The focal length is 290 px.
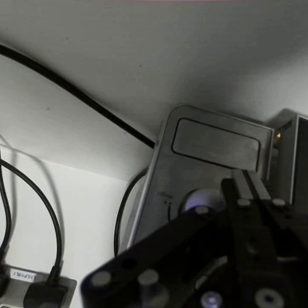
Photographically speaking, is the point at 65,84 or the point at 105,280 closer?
the point at 105,280

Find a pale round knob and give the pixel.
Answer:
(201, 200)

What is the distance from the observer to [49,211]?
0.45 m

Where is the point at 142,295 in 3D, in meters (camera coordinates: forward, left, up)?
(0.087, 0.003, -0.042)

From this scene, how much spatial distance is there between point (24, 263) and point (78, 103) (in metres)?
0.29

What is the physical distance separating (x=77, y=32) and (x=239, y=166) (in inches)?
5.37

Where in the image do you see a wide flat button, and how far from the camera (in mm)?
(216, 143), 198 mm

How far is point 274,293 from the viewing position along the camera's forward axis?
6.8 centimetres

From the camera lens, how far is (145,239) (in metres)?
0.10

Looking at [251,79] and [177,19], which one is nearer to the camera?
[177,19]

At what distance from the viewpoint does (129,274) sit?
0.09 m

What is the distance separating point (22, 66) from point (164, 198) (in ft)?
0.53

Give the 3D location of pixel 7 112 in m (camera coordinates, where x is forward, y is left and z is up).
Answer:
(0.347, 0.162, 0.046)

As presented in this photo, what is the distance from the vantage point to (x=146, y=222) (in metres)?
0.17

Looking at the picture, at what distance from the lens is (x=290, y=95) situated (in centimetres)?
18.9

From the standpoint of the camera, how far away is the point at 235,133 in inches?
7.98

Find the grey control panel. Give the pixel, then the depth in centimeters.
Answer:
[191,171], 18.8 centimeters

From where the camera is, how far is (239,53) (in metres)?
0.17

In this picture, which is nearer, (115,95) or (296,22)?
(296,22)

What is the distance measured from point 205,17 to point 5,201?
407 millimetres
